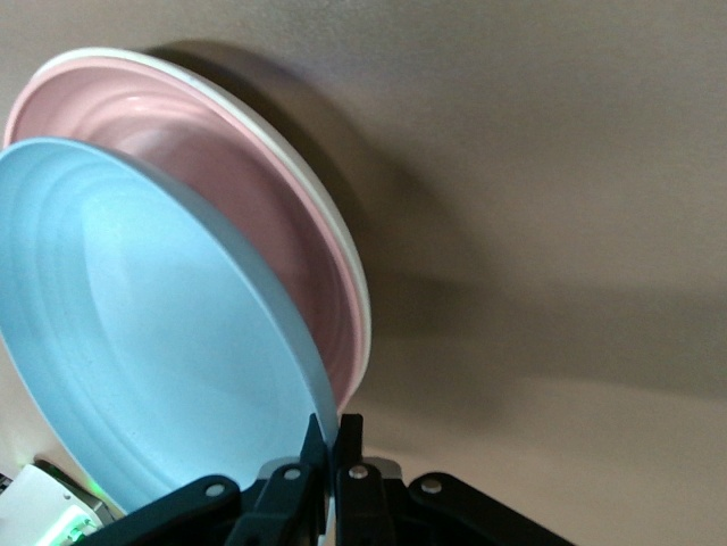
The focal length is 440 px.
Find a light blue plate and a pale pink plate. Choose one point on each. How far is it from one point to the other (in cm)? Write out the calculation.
Light blue plate: pixel (163, 349), depth ≈ 20.5 cm
Pale pink plate: pixel (132, 102), depth ≈ 17.0 cm
Difference in the image plane ≈ 10.2 cm
Depth difference = 20.5 - 17.0 = 3.5 cm
Total distance = √(difference in the image plane² + depth difference²) = √(10.2² + 3.5²) = 10.8 cm
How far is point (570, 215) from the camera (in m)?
0.147
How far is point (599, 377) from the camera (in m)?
0.175
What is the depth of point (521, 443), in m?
0.213
